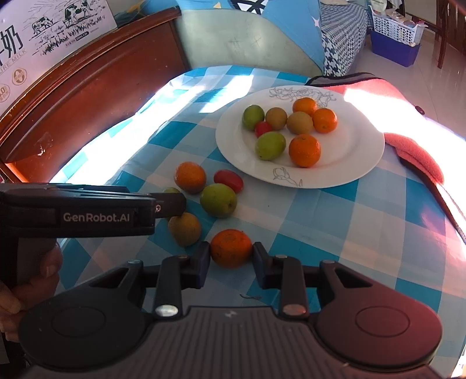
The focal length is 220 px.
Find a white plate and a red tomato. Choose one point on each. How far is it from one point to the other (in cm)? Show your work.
White plate: at (233, 151), depth ≈ 22.8 cm
Red tomato: at (228, 180), depth ≈ 20.2 cm
Difference in the image plane ≈ 3.3 cm
Depth difference = 22.8 - 20.2 = 2.6 cm
Total distance = √(difference in the image plane² + depth difference²) = √(3.3² + 2.6²) = 4.2 cm
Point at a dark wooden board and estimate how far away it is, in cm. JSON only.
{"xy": [86, 111], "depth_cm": 30.2}
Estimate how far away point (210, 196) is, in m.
0.187
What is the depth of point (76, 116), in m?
0.288
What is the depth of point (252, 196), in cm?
20.3
